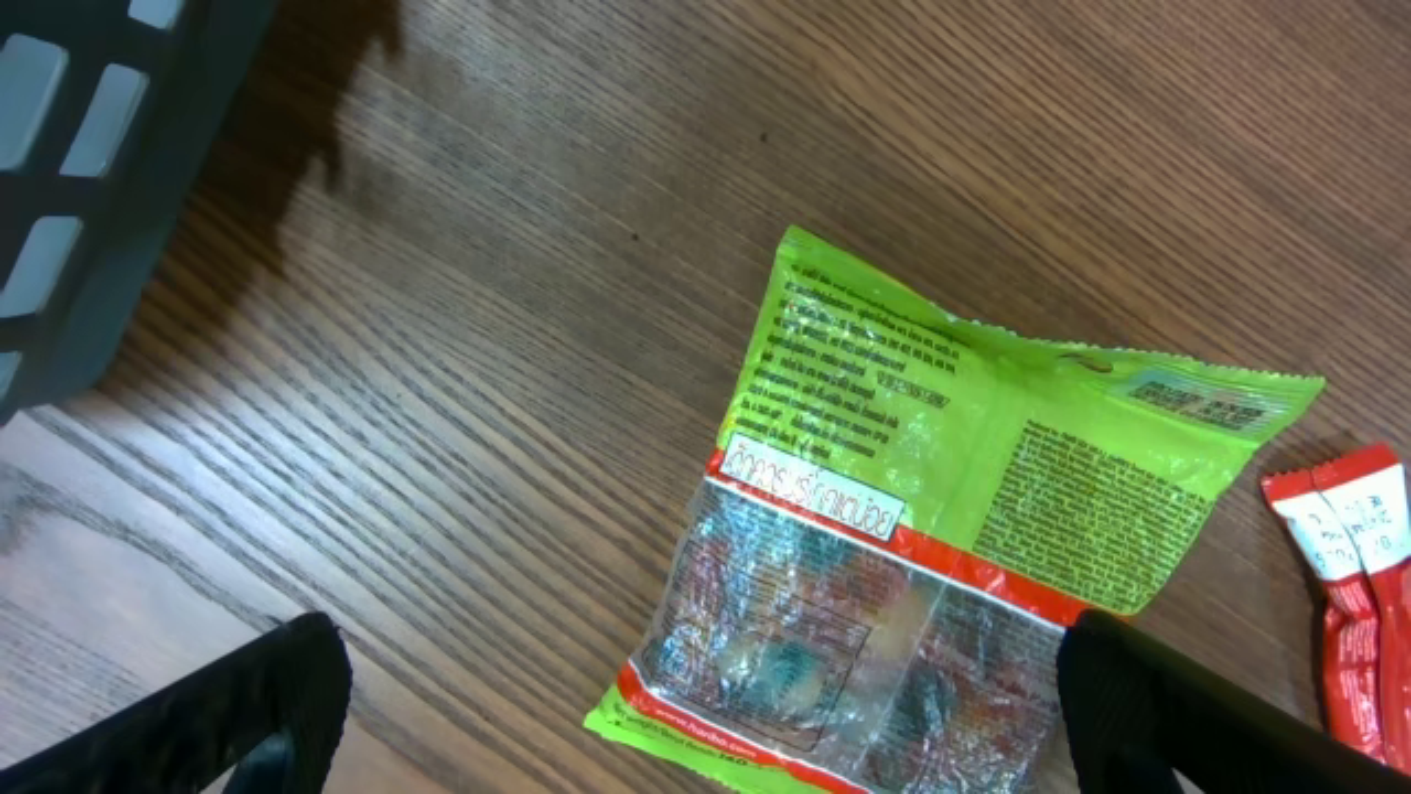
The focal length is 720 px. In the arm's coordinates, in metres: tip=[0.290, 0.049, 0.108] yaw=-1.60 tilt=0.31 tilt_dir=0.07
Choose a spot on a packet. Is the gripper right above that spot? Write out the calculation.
Packet: pixel (966, 475)
Going straight down, the gripper lands at: (718, 466)
Gap right in the image ≈ 0.065 m
Gap up in the image ≈ 0.001 m
Image right, in the arm's axes = (cos(yaw), sin(yaw)) = (cos(-1.60), sin(-1.60)) = (-0.029, -1.000)
Image up, in the arm's axes = (-sin(yaw), cos(yaw)) = (1.000, -0.029)
Move = gap right × image right + gap up × image up = 0.065 × (-0.029, -1.000) + 0.001 × (1.000, -0.029) = (-0.001, -0.065) m
Target = tip + move = (0.290, 0.049) + (-0.001, -0.065) = (0.289, -0.016) m
Distance to move = √((-0.001)² + (-0.065)²) = 0.065 m
Lined up (within 0.02 m)? 0.065 ≥ 0.02, so no
